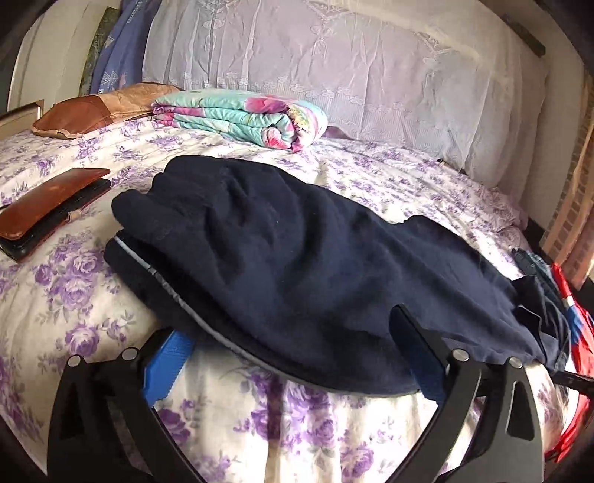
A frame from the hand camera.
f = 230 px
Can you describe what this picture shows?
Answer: A two-fingered gripper is positioned near a folded dark navy garment on a bed with a purple floral sheet, with other fabric items and a brown case nearby.
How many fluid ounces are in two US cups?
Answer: There are 16 US fluid ounces in two US cups.
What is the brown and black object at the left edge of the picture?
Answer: A phone in a flip case, or a wallet
From this vantage point, how far off is the spot at pixel [167, 132] (centimetres)? Round it.
Answer: It's about 38 cm away.
which one is more distant the spot at pixel [346, 417] or the point located at [297, 268]
Answer: That's the point located at [297, 268].
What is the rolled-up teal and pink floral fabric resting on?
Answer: It is resting on the bed.
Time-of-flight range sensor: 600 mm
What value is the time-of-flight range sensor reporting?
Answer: The time-of-flight range sensor reports 600 mm.
